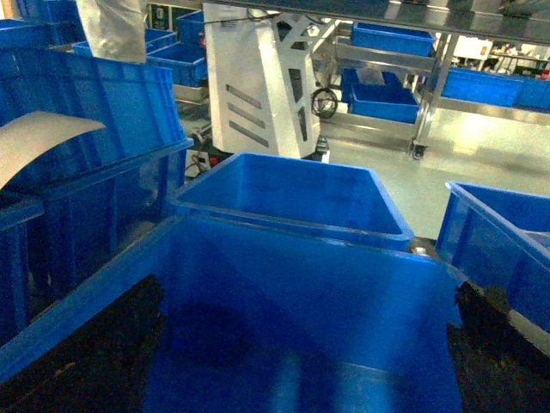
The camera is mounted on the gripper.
Operator: Depth to pixel 476,297, please. Roughly is fine.
Robot: 9 centimeters
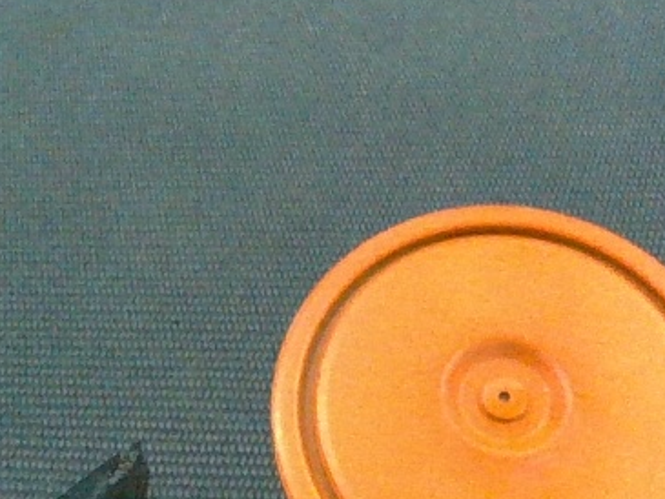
Operator: Depth to pixel 405,95, please. Roughly is fine.
Robot: 21 centimeters
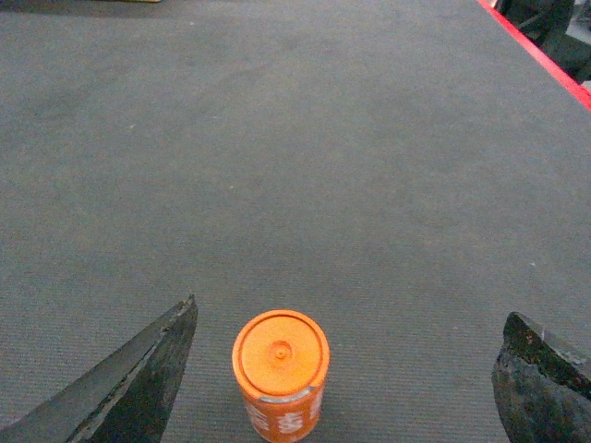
Operator: Depth to pixel 378,86, please. Roughly is fine.
Robot: 59 centimeters
